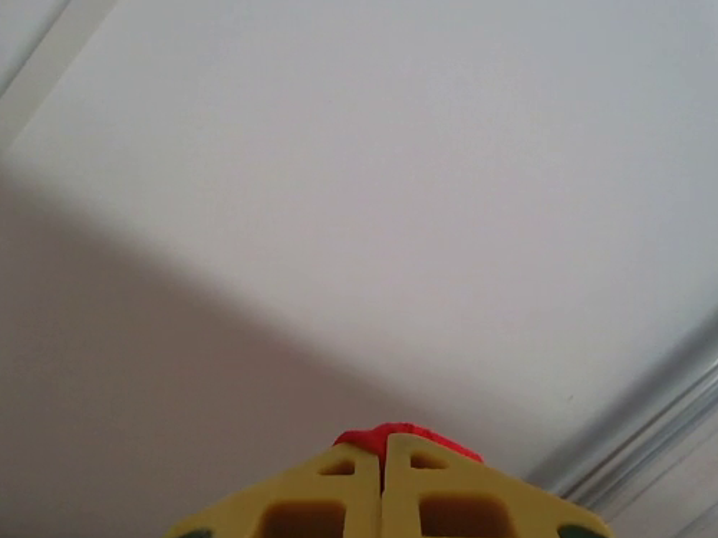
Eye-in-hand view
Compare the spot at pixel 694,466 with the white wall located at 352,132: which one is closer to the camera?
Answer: white wall located at 352,132
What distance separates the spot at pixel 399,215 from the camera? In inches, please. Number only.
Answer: 23.6
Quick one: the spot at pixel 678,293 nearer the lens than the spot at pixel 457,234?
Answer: Nope
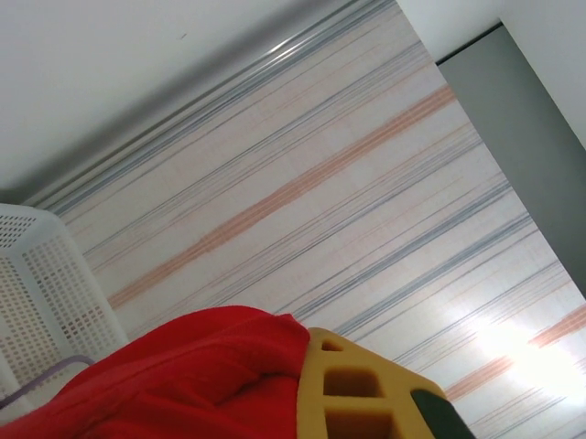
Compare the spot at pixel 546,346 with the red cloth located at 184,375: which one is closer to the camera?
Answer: red cloth located at 184,375
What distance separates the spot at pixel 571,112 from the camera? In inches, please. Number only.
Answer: 68.4
